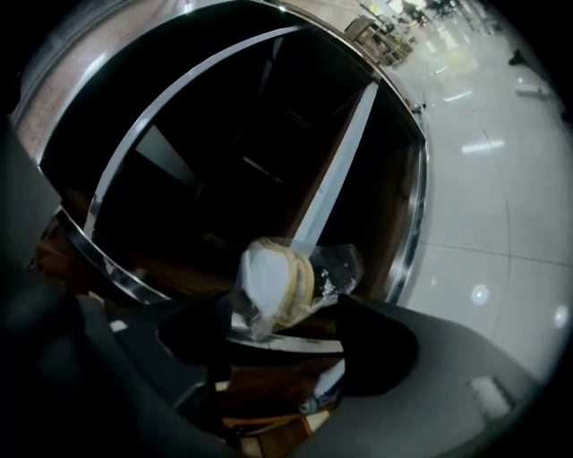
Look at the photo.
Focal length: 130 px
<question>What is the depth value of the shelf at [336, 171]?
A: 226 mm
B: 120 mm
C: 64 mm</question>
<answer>A</answer>
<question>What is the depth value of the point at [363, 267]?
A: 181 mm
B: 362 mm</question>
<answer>B</answer>
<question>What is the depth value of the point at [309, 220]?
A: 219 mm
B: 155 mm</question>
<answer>A</answer>
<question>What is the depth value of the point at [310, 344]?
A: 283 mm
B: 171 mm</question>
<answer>B</answer>
